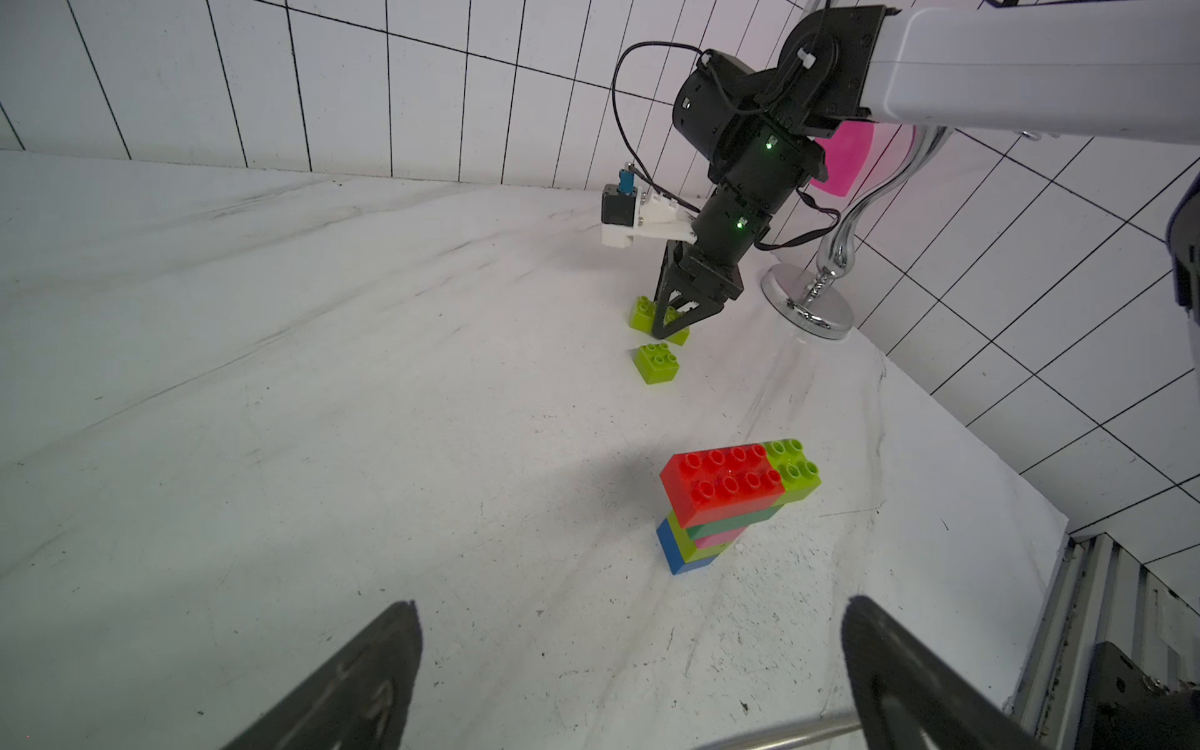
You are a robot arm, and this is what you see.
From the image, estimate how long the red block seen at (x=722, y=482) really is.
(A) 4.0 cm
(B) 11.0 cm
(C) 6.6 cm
C
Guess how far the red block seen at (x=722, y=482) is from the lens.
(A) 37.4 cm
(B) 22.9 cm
B
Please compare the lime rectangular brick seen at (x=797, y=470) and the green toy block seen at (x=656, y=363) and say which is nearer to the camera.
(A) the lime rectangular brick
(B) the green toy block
A
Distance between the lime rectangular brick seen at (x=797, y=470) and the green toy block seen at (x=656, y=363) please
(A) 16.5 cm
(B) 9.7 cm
A
